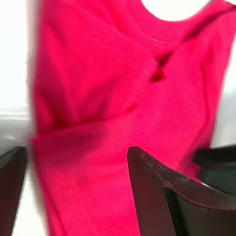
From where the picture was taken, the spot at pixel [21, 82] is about 13.3 cm away.
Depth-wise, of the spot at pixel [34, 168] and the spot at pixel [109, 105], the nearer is the spot at pixel [34, 168].
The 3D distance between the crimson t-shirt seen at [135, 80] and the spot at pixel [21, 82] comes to 8.3 cm.
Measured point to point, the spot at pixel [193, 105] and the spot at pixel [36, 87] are 17.7 cm apart.
